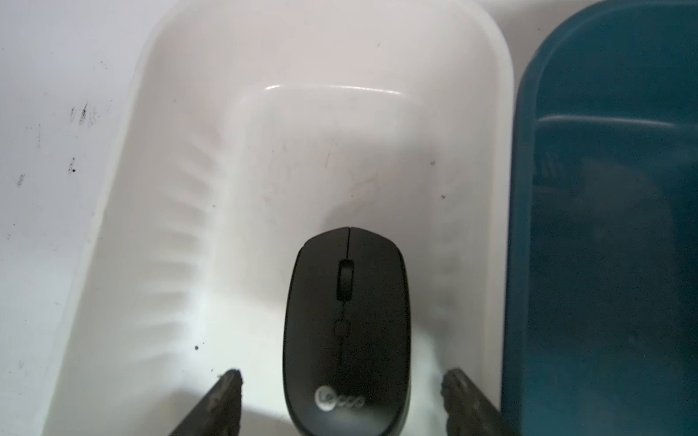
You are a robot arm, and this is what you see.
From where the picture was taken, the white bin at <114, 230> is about 4.9 inches away.
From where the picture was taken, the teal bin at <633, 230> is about 6.2 inches away.
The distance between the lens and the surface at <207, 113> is 6.7 inches.
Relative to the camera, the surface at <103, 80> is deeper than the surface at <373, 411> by 3.6 inches.
